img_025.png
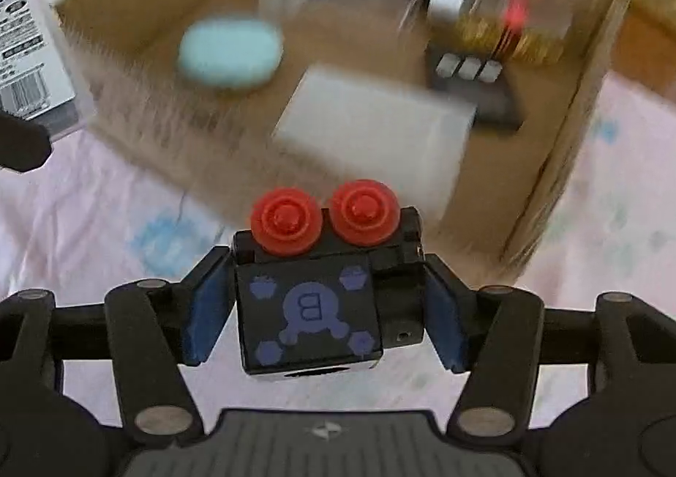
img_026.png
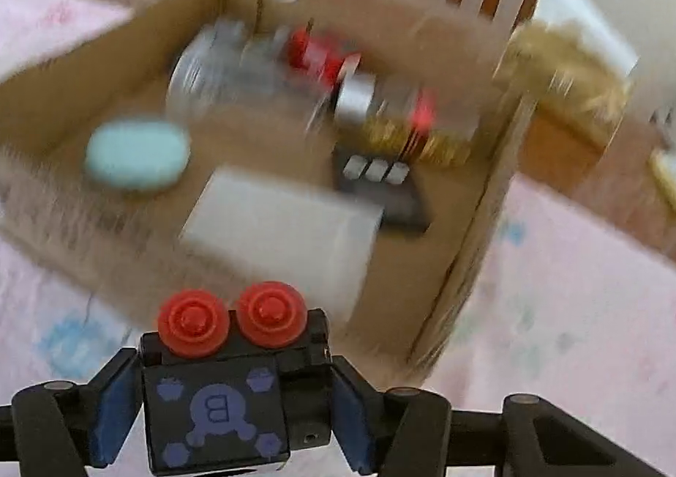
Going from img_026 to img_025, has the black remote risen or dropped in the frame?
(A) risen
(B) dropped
A
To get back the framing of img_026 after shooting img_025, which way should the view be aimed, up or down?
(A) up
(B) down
A
